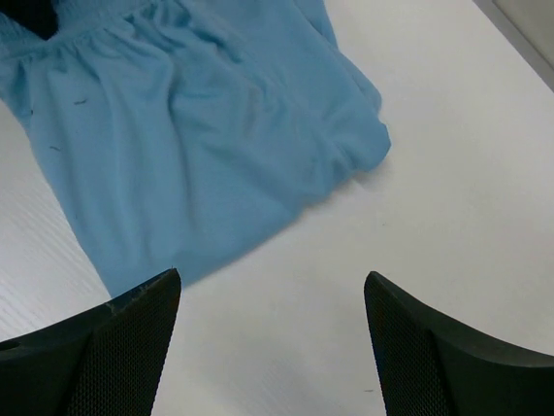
How far sideways must you move the gripper to be aligned with the shorts @ (191, 146), in centimetres? Answer in JSON. Count right as positive.
=> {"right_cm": -6.7}
Teleop check — nudging the hand 20 cm forward, would it still be short of the shorts @ (191, 146)? Answer in JSON.
=> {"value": false}
